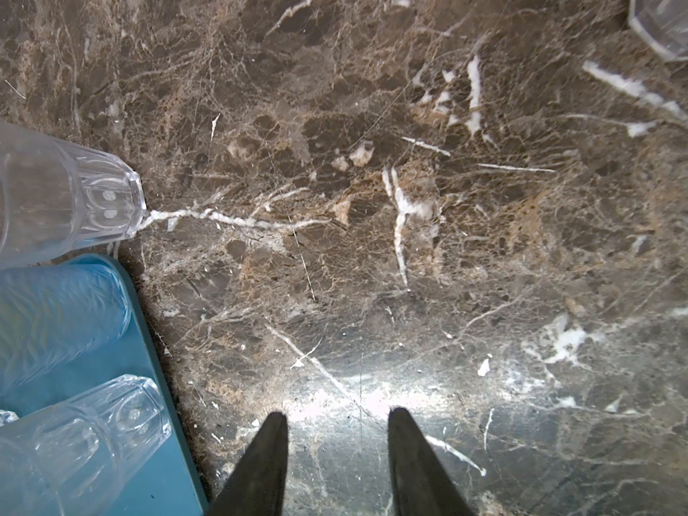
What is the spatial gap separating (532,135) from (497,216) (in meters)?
0.04

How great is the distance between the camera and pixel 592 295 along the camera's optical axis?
6.75 inches

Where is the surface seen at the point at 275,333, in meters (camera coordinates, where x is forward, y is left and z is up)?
(0.223, 0.051, -0.052)

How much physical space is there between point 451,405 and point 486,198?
0.13m

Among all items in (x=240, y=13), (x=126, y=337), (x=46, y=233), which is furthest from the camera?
(x=126, y=337)

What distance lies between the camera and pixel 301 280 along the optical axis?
21.3cm

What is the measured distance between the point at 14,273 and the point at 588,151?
347 mm

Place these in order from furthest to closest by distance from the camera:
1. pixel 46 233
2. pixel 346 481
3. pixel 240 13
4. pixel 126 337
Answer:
pixel 126 337, pixel 346 481, pixel 240 13, pixel 46 233

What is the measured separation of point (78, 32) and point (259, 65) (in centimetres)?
16.3

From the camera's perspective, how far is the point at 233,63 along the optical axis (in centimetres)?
20.5

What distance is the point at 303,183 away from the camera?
0.20 meters

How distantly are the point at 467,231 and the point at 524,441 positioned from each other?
12.8 cm

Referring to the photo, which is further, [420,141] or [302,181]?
[302,181]

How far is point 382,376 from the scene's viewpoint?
207 mm

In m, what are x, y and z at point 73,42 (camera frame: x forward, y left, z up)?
(0.234, 0.216, 0.161)

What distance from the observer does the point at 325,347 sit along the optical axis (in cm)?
21.5

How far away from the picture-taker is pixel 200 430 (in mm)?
252

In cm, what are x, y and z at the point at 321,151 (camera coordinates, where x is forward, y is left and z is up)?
(19.8, 1.5, 6.6)

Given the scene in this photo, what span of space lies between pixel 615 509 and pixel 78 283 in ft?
1.24

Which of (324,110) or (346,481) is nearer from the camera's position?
(324,110)

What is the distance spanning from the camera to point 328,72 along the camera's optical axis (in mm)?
190

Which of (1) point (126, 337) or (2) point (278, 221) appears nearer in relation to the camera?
(2) point (278, 221)

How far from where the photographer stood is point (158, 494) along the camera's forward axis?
26.7cm
